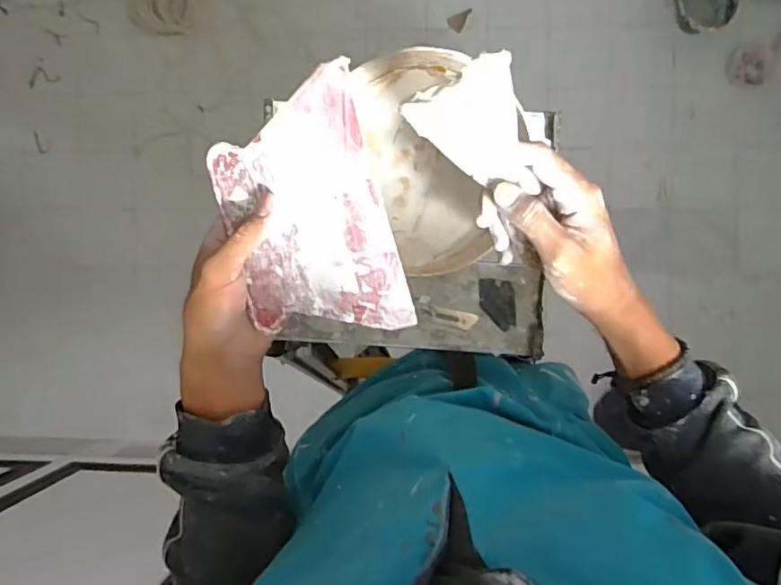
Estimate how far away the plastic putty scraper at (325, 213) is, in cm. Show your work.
Opposite edges: (323, 62), (392, 330)
Real size parallel to the image plane ≈ 18.7 cm
Size in pixels = sqrt((392 - 323)^2 + (330 - 62)^2) = 277 px
Focal length ≈ 580 px
Depth = focal length * real size / size in pixels = 580 * 18.7 / 277 = 39.2 cm
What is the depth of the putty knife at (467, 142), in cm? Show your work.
Opposite edges: (403, 103), (511, 259)
Real size parallel to the image plane ≈ 13.4 cm
Size in pixels = sqrt((511 - 403)^2 + (259 - 103)^2) = 190 px
Depth = focal length * real size / size in pixels = 580 * 13.4 / 190 = 40.9 cm
